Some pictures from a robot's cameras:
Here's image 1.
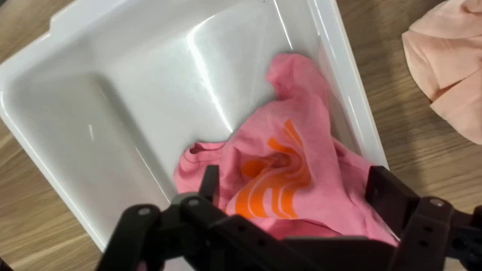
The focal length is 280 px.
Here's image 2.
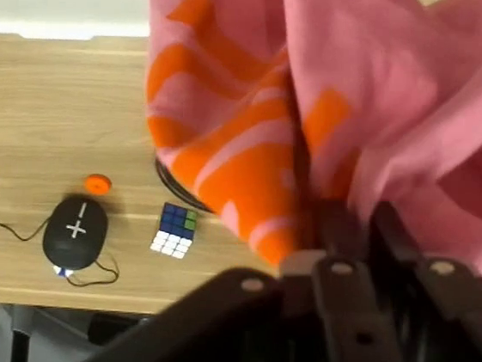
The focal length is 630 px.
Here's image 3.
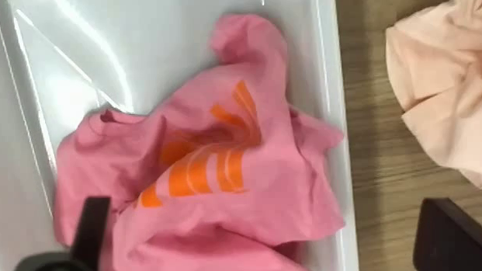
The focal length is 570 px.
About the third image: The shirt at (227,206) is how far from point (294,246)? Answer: My estimate is 9.3 cm.
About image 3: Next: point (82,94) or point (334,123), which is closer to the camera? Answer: Point (334,123) is closer.
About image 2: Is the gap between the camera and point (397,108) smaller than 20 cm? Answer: yes
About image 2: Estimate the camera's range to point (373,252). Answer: It's about 15.7 cm away.
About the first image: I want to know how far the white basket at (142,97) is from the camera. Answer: I'd say 31.3 cm.
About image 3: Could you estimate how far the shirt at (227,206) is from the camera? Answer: Estimated at 39.5 cm.
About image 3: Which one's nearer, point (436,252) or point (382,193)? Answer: The nearer one is point (436,252).
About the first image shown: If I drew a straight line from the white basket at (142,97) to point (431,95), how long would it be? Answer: Somewhere around 29.2 cm.
